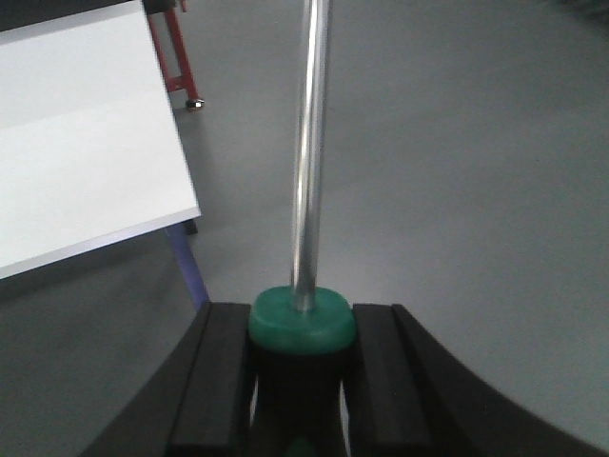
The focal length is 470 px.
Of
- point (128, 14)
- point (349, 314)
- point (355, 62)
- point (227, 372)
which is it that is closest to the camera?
point (227, 372)

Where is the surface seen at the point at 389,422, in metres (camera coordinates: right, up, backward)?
(0.014, -0.034, -0.078)

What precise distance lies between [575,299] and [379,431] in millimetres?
1493

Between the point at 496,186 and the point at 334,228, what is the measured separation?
0.588m

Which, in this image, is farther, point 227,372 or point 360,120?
point 360,120

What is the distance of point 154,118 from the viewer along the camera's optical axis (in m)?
0.836

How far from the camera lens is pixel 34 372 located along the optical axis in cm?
131.6

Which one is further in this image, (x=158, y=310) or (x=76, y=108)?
(x=158, y=310)

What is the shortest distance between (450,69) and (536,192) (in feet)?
2.531

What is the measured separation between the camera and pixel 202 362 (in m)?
0.091

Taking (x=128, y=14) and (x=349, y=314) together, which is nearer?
(x=349, y=314)

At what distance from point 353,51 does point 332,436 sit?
233.4 centimetres

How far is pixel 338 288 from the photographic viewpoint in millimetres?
1435

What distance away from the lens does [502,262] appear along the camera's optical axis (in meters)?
1.450

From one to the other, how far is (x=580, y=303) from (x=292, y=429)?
1474 mm

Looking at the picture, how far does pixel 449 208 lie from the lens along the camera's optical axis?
5.268ft

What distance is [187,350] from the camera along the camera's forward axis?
0.309ft

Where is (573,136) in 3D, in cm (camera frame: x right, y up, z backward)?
(99.8, 28.8, -178.3)

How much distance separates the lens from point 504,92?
1.982 m

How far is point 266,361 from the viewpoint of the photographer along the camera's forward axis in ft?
0.335

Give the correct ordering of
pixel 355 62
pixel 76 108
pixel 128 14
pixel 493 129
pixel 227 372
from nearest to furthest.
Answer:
pixel 227 372 → pixel 76 108 → pixel 128 14 → pixel 493 129 → pixel 355 62

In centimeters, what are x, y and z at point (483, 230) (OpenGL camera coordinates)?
(57.4, -5.6, -153.3)

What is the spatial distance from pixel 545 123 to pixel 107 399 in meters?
1.775
